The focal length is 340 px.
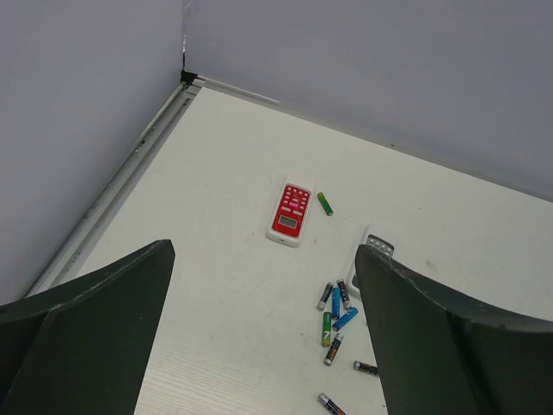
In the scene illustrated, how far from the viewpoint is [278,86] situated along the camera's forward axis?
2.304ft

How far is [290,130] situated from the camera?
2.189 feet

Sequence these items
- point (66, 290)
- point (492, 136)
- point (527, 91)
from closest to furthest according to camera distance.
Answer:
1. point (66, 290)
2. point (527, 91)
3. point (492, 136)

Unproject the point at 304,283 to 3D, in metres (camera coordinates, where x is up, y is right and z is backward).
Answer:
(-0.101, 0.042, -0.477)

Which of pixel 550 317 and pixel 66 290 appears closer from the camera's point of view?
pixel 66 290

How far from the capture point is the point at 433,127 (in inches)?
27.04

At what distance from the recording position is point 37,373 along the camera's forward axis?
6.7 centimetres

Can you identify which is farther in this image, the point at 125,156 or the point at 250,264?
the point at 125,156

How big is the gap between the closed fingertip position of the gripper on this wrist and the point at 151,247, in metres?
0.046

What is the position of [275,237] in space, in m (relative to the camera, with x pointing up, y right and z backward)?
(-0.038, 0.001, -0.501)

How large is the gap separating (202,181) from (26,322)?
1.613 ft

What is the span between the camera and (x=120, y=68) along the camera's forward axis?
485 millimetres

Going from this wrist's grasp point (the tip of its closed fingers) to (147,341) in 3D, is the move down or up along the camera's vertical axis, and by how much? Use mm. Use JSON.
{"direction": "down", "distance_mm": 30}

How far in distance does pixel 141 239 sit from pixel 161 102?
12.76 inches

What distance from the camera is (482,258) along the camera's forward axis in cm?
57.5

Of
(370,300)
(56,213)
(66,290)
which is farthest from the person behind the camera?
(56,213)

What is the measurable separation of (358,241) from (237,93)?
0.403 metres

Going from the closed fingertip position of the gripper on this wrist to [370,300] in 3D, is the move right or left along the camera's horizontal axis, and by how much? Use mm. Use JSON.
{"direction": "right", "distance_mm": 41}

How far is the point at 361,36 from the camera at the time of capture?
58.3 cm

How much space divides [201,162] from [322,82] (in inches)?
11.61

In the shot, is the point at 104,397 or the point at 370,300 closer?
the point at 104,397

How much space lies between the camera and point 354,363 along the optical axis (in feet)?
1.375

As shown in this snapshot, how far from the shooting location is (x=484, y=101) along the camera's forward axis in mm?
617

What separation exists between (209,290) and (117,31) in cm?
36.5

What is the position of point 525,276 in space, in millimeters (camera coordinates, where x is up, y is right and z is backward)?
(-110, 427, -570)

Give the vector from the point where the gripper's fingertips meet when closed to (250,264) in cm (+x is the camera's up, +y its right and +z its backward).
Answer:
(-5.8, -2.9, -32.7)

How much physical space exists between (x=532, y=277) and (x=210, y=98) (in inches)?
26.29
